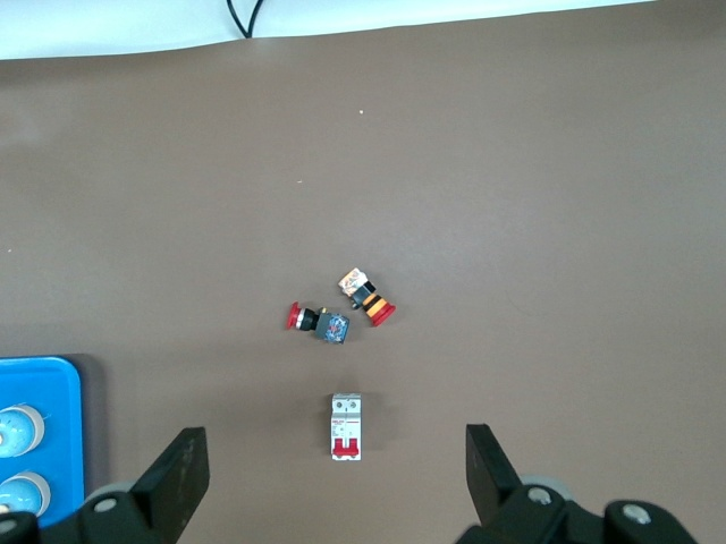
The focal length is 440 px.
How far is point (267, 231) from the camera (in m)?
0.59
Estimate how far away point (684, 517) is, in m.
0.59
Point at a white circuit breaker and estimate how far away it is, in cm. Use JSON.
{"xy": [346, 426], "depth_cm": 52.7}
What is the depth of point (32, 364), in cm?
55.4
